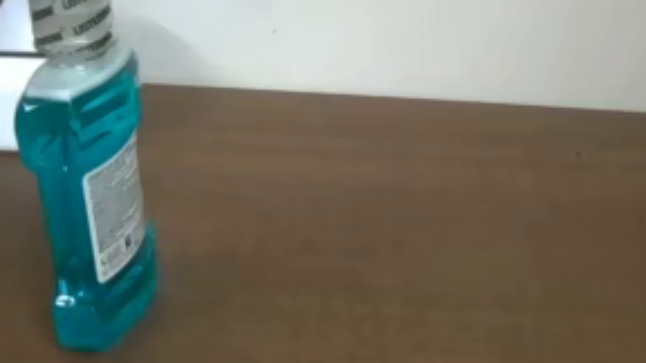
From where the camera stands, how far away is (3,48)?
51.5 cm

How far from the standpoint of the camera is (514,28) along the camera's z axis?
1.944 ft

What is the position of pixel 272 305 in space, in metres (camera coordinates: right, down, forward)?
(-0.026, 0.065, 0.384)

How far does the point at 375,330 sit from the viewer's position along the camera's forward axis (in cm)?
36.8

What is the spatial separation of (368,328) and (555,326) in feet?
0.32

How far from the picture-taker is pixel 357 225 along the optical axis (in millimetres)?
454

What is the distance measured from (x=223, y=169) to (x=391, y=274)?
16.0cm

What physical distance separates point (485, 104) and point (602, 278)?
0.802 ft

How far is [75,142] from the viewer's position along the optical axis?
292 millimetres

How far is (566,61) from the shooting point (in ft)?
1.98

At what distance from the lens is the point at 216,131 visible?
1.852 ft

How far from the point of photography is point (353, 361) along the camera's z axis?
34.9 cm

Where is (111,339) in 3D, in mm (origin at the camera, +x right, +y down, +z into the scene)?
(-101, 75, 347)

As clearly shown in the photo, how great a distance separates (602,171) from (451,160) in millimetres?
108

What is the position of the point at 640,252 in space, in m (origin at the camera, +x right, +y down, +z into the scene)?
(0.191, 0.043, 0.435)

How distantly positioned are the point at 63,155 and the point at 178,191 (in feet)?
0.63

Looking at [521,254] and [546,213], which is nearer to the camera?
[521,254]

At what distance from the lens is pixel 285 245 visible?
0.43m

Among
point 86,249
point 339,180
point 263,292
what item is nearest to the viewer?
point 86,249

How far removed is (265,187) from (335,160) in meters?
0.06

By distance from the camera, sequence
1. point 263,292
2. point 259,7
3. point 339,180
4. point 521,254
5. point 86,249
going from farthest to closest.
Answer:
point 259,7 > point 339,180 > point 521,254 > point 263,292 > point 86,249

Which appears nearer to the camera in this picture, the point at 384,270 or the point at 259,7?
the point at 384,270

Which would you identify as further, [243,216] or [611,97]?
[611,97]
